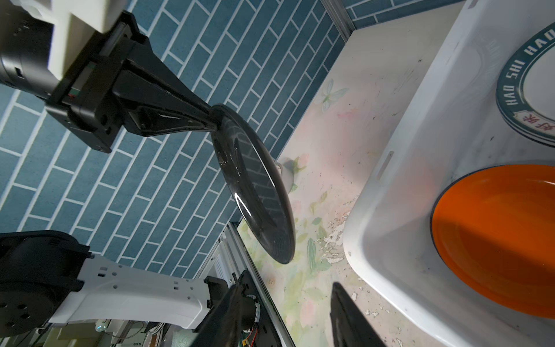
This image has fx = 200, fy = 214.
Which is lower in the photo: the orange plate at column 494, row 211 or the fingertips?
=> The fingertips are lower in the photo.
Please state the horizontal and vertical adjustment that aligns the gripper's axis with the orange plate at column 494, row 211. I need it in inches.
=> Move 10.4 in to the right and 2.0 in down.
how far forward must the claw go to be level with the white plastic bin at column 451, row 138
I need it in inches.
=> About 7.4 in along the axis.
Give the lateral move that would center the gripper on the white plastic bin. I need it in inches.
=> Something like 8.8 in to the right.
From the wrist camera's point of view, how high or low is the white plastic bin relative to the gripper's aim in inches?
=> Should be 0.8 in up.
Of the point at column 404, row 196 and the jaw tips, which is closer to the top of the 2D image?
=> The point at column 404, row 196 is closer to the top edge than the jaw tips.
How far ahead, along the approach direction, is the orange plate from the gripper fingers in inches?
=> Still 5.3 in.
